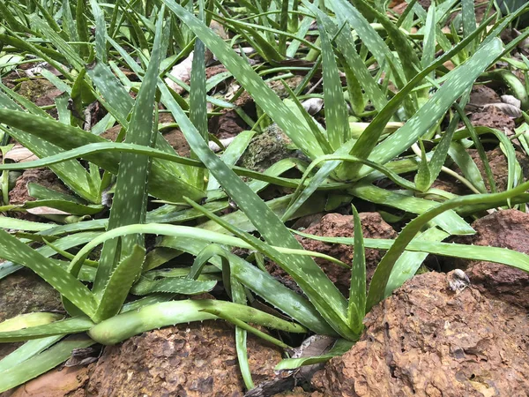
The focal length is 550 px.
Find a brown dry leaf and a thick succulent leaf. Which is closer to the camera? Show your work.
Brown dry leaf: pixel (20, 154), depth ≈ 103.0 cm
Thick succulent leaf: pixel (130, 195), depth ≈ 68.2 cm
Depths: 68.2 < 103.0
Answer: thick succulent leaf
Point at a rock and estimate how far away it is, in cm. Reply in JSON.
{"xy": [343, 250], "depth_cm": 71.6}
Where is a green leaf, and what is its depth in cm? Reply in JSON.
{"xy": [180, 316], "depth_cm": 64.7}
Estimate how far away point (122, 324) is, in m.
0.64
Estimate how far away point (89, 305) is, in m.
0.66
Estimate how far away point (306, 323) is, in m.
0.66
